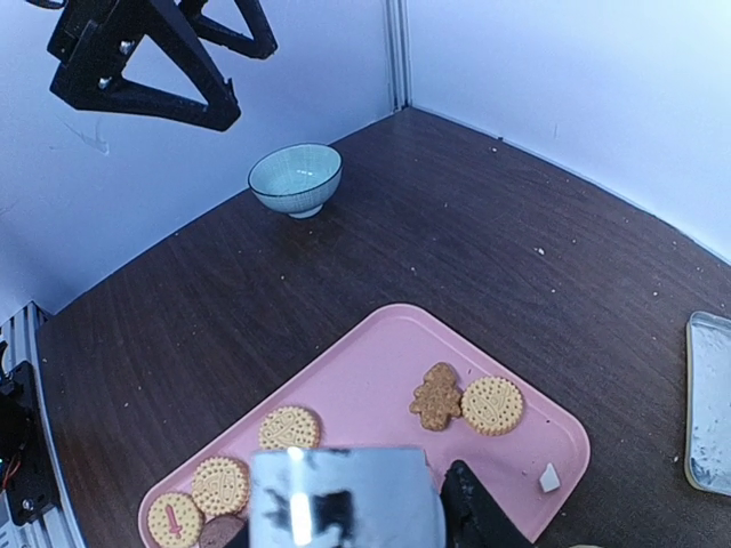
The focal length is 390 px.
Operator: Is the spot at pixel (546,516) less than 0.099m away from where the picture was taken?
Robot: No
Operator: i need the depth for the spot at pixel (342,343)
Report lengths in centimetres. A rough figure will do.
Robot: Approx. 32cm
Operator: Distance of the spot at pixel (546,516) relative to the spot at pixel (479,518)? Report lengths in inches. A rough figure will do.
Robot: Approx. 9in
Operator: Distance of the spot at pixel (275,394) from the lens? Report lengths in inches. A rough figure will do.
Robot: Approx. 12in
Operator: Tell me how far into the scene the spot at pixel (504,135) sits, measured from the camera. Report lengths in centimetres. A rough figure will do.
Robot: Approx. 59cm
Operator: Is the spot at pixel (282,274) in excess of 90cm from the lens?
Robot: No
